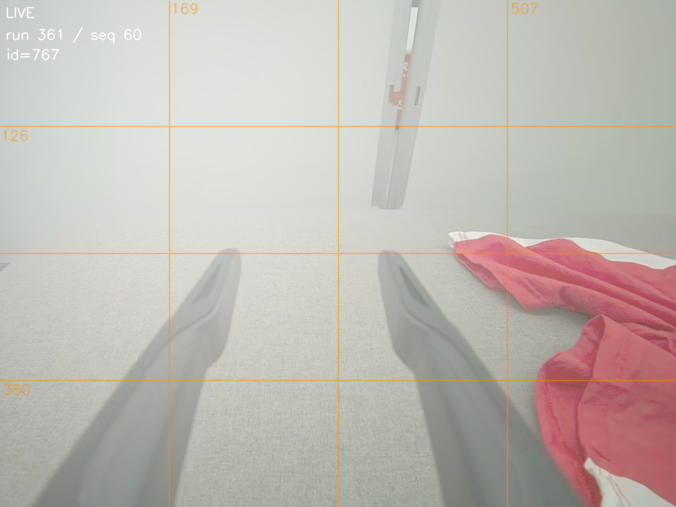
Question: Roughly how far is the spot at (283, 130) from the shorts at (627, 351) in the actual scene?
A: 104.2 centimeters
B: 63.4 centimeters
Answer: B: 63.4 centimeters

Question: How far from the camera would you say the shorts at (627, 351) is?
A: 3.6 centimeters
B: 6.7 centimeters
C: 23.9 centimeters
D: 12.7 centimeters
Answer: C: 23.9 centimeters

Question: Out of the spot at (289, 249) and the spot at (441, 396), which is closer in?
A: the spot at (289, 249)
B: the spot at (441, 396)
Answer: B: the spot at (441, 396)

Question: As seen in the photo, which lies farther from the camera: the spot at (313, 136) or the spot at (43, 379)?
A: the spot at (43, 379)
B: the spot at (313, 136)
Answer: B: the spot at (313, 136)

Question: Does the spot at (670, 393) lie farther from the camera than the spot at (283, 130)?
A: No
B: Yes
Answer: A: No

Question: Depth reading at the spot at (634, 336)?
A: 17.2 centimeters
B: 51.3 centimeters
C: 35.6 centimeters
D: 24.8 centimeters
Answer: D: 24.8 centimeters

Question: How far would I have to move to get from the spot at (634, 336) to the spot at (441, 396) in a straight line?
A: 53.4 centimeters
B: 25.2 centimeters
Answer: B: 25.2 centimeters

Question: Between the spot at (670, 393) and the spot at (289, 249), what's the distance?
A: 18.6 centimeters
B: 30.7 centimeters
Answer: B: 30.7 centimeters

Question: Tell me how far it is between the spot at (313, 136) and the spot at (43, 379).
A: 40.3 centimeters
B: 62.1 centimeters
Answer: B: 62.1 centimeters

